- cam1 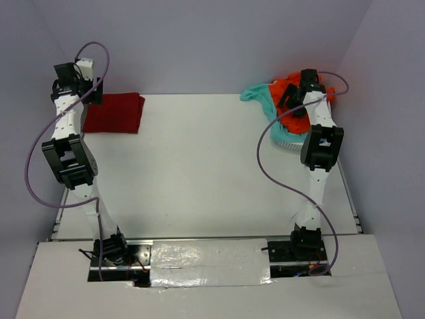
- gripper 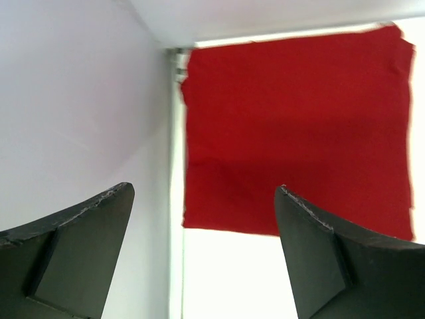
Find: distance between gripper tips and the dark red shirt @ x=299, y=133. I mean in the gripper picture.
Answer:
16.5 cm
